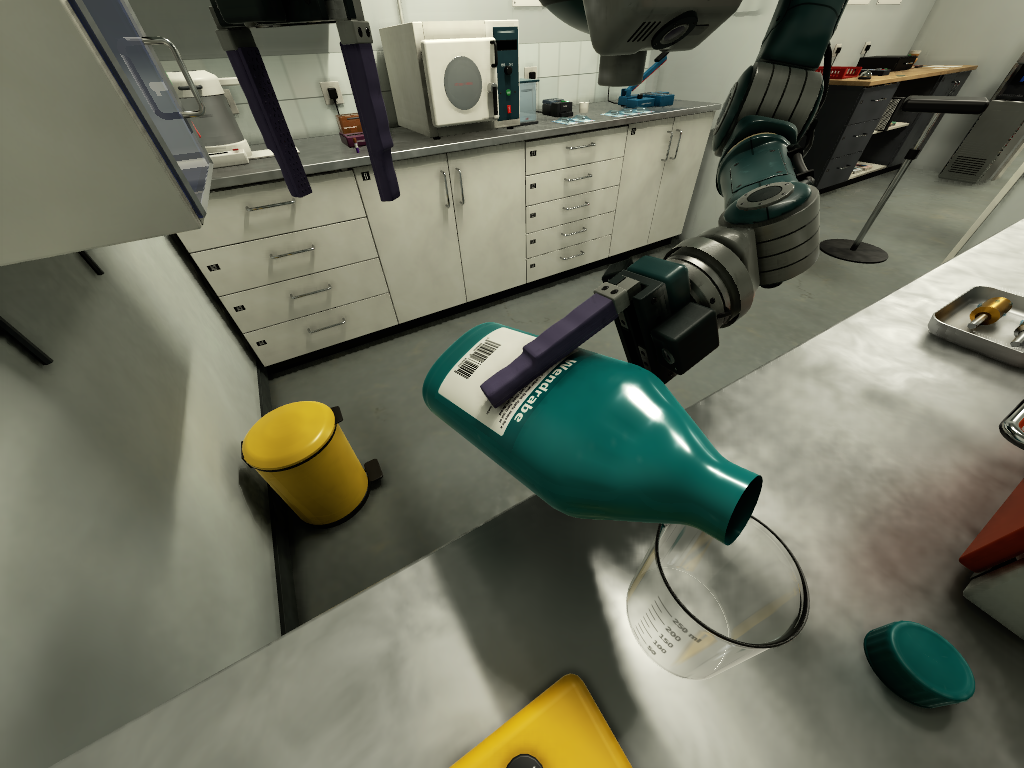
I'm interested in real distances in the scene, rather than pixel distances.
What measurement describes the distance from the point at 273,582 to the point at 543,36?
2808mm

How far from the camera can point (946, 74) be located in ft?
10.67

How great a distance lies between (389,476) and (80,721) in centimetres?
93.5

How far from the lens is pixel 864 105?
2893 mm

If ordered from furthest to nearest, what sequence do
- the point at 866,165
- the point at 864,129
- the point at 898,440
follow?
the point at 866,165
the point at 864,129
the point at 898,440

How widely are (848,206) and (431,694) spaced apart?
4.63 meters

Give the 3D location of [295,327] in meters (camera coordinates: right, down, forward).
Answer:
(-0.996, -0.260, 1.658)

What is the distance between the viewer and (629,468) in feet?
0.56

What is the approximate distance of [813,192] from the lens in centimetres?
24.1

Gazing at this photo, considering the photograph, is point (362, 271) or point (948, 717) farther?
point (362, 271)

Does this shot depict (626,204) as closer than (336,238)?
No

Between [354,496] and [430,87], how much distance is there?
62.36 inches

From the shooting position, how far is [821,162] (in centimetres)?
315.3

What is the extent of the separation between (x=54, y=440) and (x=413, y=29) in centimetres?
165.1

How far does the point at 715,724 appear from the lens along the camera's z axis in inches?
8.25

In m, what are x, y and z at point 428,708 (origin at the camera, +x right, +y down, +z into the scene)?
(-0.051, 0.197, 0.219)

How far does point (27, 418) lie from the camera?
0.49 meters

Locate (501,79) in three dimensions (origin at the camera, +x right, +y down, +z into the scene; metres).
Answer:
(-0.046, -1.330, 1.575)

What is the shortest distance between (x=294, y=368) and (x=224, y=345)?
17.25 inches

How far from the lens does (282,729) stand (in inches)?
8.45

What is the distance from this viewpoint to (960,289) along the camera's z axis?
0.54m

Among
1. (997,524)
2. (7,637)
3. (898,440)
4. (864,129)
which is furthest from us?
(864,129)

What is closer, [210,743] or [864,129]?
[210,743]
